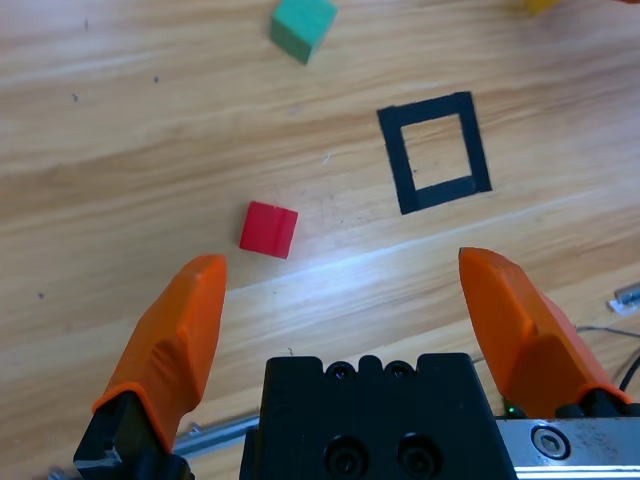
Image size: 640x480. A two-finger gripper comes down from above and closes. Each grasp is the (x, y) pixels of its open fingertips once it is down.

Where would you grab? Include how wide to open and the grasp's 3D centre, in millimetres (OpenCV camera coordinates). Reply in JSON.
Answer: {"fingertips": [[232, 220], [300, 238]], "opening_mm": 62, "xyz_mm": [-46, -12, 348]}

